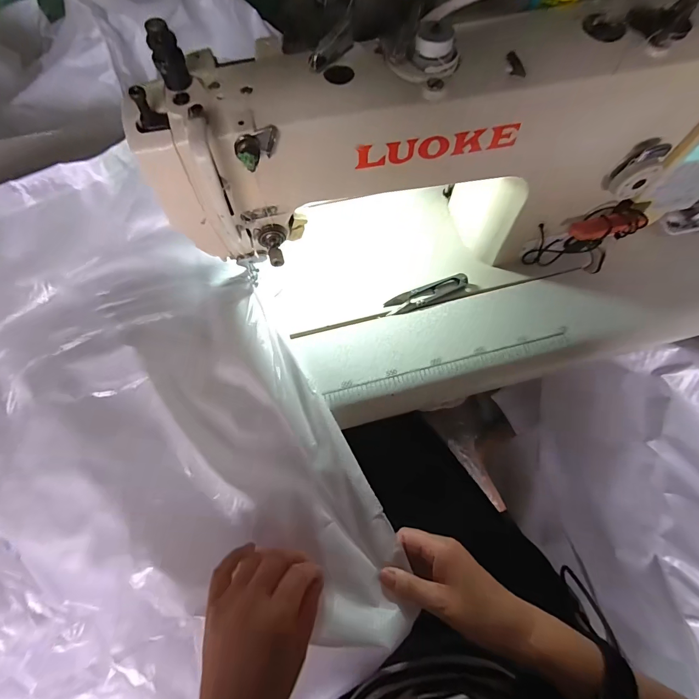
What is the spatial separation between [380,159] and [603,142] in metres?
0.200

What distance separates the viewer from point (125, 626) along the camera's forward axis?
31.1cm

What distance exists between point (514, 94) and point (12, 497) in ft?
1.739

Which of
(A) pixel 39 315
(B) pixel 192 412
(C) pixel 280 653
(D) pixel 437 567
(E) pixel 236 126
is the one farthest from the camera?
(A) pixel 39 315

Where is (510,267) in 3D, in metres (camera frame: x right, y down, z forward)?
(0.199, -0.101, 0.461)

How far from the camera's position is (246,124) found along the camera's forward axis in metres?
0.245

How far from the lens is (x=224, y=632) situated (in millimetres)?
283

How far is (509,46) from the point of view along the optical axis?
26.5cm

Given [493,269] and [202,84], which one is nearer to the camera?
[202,84]

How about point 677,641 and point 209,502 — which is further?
point 677,641

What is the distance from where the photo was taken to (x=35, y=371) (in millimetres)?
371

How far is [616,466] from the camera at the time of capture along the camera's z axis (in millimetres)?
517

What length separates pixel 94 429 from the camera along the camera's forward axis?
0.360 metres

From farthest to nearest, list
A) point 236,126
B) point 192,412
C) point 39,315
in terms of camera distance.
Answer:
point 39,315 > point 192,412 > point 236,126

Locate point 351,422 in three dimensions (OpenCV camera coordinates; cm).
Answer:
(0.2, 7.8, 39.8)

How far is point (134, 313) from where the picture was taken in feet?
1.363

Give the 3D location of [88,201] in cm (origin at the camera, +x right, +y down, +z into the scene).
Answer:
(-30.7, -17.3, 43.8)

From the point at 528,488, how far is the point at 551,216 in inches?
15.98

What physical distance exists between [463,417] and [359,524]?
3.016 feet

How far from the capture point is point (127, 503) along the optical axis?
34.0 cm

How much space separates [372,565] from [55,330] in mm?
425

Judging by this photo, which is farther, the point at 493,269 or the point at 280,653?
the point at 493,269

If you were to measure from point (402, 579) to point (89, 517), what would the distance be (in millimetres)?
286
